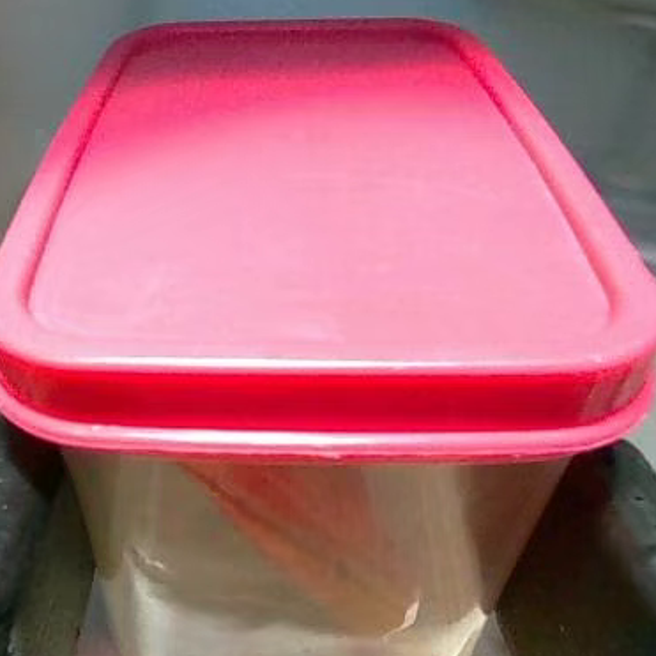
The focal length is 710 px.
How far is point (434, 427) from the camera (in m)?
0.061
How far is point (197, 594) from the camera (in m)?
0.086
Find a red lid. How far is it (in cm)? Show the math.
Position in the image: (297, 239)
Endpoints: (8, 235), (629, 242)
Span in pixels = √((629 − 8)² + (242 − 235)²) = 621 px
Physical span ≈ 6.4 cm
Distance = focal length × physical span / span in pixels = 710 × 6.4 / 621 = 7.3 cm
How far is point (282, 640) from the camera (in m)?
0.091
